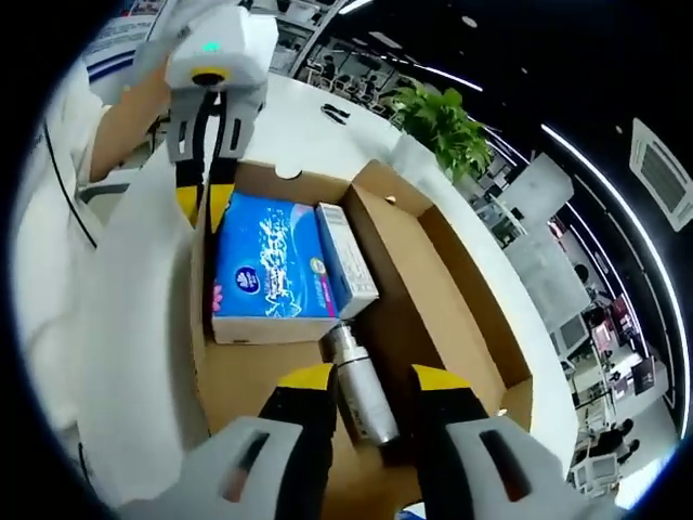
Input: The spot at (267, 208) is how far from the camera (centimeters)?
Output: 20.1 centimetres
Input: How far away does the spot at (351, 95) sit from the point where this was shot (centimeters)?
Output: 455.8 centimetres
Input: How much farther than the spot at (537, 386) is the spot at (536, 361) from the camera (centimeters)?
Output: 7.7 centimetres
Input: which one closer to camera, the spot at (373, 384) or the spot at (467, 161)?
Output: the spot at (373, 384)
